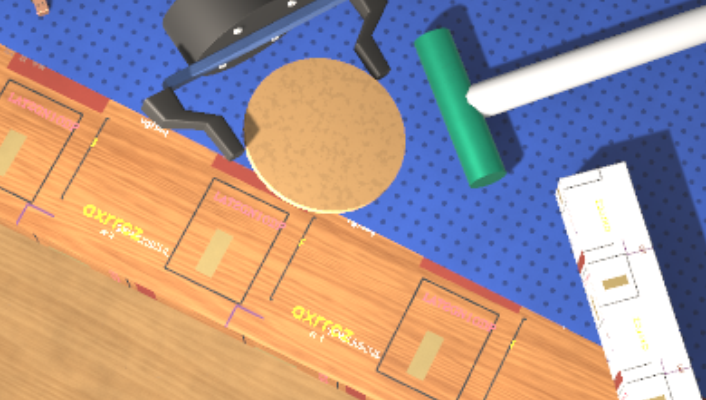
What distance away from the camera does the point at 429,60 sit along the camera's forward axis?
1.46 m

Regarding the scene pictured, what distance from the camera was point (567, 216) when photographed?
4.700ft

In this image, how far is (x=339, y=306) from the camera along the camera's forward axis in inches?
56.63

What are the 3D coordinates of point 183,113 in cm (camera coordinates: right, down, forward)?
(-8.6, -4.4, 109.5)

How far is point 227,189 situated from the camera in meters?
1.46

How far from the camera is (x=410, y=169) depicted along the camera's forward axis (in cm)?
146.5

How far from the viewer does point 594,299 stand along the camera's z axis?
141.2 centimetres

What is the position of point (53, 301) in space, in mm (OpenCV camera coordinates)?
(-331, 112, 2397)

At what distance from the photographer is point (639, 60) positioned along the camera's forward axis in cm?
146.8

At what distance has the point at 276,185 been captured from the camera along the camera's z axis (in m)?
1.10

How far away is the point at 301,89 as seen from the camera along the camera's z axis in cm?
112.0

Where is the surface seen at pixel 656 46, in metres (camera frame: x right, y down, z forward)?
(0.209, -0.106, 1.465)
